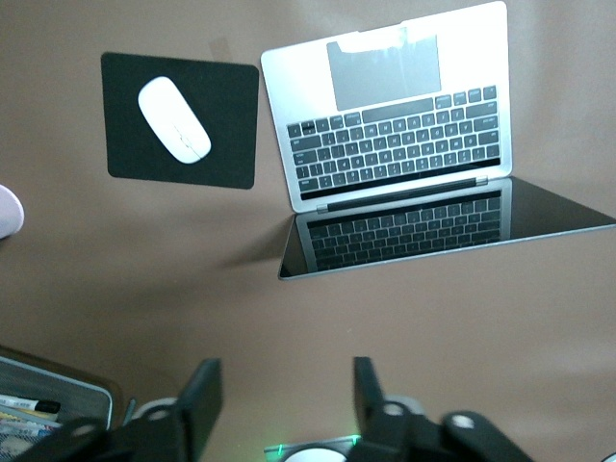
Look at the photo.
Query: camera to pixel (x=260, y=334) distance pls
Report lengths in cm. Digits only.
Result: 58.9
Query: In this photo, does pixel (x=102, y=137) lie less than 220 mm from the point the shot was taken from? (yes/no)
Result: No
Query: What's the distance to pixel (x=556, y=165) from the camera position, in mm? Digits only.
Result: 501
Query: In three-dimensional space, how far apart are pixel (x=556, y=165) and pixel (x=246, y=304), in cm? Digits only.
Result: 48.2
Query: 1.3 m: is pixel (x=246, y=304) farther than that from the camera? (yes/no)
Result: No
